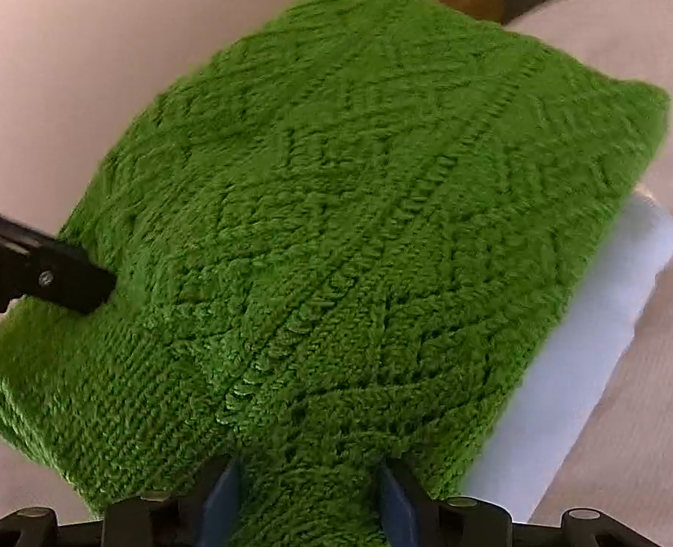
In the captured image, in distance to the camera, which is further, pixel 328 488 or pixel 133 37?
pixel 133 37

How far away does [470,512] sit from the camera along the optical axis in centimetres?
9.1

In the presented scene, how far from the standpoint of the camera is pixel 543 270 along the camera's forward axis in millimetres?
144

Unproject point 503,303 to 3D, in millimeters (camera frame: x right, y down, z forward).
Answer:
(43, 7, 141)

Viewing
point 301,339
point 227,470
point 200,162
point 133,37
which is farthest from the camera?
point 133,37

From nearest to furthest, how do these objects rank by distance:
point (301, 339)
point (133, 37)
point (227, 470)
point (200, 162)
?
point (227, 470) < point (301, 339) < point (200, 162) < point (133, 37)

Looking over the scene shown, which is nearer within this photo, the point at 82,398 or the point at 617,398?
the point at 82,398

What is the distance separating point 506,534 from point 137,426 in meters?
0.118

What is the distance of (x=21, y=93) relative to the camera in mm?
929

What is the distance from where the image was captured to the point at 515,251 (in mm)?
148

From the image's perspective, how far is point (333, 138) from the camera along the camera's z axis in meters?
0.197

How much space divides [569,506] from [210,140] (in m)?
0.207

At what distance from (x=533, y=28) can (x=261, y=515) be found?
572 millimetres

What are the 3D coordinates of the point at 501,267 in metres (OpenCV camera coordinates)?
(0.044, -0.002, 0.146)

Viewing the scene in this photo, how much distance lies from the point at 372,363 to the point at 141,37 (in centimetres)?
115.5

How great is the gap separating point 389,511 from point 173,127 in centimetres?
17.1

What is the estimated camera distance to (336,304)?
6.28 inches

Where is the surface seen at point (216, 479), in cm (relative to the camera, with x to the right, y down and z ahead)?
(-2.6, 4.4, 11.2)

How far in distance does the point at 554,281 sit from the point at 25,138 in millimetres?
1101

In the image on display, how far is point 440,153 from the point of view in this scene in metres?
0.184

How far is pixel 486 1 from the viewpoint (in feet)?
5.945

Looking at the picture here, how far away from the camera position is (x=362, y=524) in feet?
0.426

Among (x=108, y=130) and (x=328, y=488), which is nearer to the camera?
(x=328, y=488)
